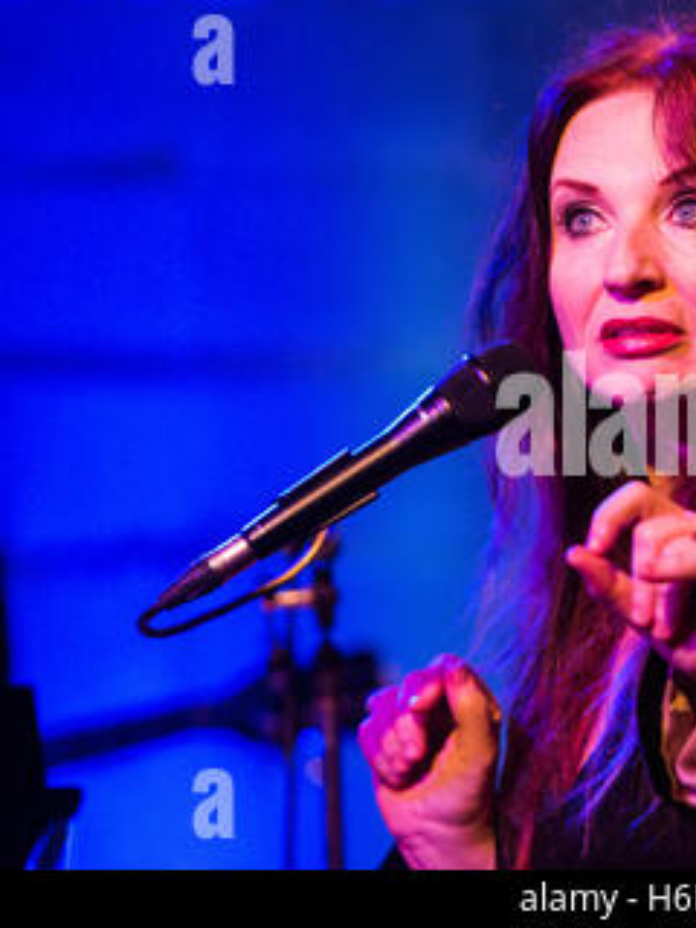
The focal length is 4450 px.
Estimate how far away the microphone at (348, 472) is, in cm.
233.1
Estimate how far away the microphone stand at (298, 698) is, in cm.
258.0
